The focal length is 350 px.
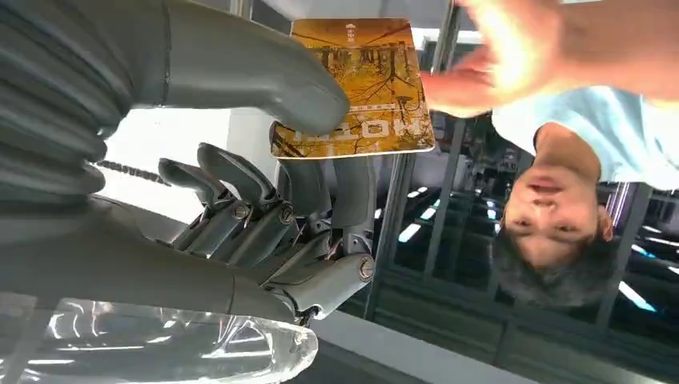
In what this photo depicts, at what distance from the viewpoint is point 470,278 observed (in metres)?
3.38

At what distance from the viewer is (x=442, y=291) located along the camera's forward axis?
3.36 meters

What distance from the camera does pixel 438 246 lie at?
11.584 ft

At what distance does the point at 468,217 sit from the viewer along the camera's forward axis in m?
3.47

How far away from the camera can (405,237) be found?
11.996 feet

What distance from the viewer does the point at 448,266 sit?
11.388 feet

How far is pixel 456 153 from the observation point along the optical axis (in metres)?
3.51

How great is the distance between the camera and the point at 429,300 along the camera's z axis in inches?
134.74
